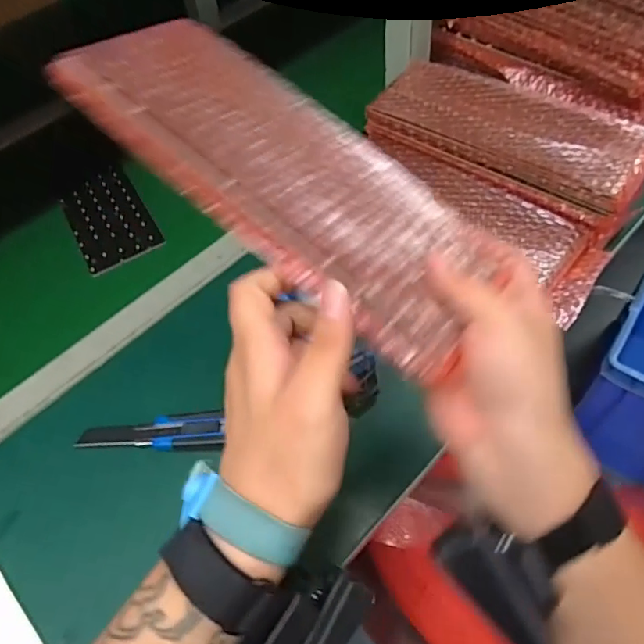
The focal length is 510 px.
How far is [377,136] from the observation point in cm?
60.6

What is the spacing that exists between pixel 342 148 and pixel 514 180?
27.6 centimetres

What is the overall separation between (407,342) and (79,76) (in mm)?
246

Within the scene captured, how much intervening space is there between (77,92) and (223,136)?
89 mm

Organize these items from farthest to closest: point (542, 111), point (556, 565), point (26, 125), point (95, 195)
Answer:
point (26, 125), point (95, 195), point (542, 111), point (556, 565)

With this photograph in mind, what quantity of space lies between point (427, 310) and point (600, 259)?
31.6 centimetres

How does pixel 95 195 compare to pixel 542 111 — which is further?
pixel 95 195

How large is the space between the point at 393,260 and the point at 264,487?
0.140 meters

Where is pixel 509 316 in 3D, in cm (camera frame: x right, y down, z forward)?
(9.7, -0.3, 26.6)

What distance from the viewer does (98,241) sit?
629 mm

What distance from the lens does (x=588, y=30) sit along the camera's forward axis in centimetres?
56.0

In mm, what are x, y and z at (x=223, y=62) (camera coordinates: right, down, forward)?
(-65, -171, 339)

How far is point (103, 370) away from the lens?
519mm

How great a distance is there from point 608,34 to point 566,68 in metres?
0.049

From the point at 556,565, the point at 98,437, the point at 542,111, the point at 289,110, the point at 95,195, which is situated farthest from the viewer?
the point at 95,195

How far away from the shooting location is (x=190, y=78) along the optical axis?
321 mm

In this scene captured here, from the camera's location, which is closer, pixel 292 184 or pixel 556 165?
pixel 292 184

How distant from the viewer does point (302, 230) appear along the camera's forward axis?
277mm

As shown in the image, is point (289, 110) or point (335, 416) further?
point (289, 110)

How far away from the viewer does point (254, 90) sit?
13.05 inches

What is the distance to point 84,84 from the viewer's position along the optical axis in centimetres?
30.1

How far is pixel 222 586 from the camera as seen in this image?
22.3cm

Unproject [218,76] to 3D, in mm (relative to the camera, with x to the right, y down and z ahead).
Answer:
(-67, -157, 329)
